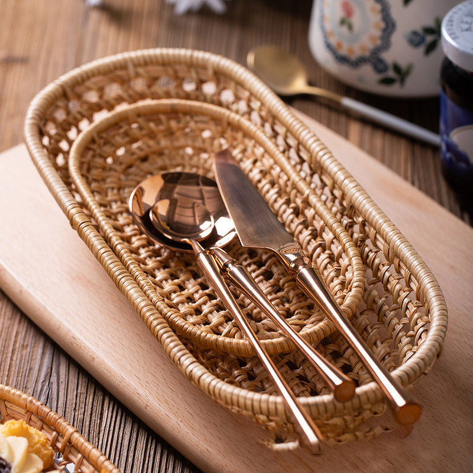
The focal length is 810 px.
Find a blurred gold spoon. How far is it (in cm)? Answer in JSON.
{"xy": [296, 83], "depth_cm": 60.5}
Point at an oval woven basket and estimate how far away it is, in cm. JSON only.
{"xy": [285, 188], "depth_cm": 46.0}
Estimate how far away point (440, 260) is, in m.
0.460
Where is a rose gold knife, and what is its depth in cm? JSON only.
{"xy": [301, 268], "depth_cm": 39.8}
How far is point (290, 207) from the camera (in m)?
0.454
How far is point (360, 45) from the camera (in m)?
0.558
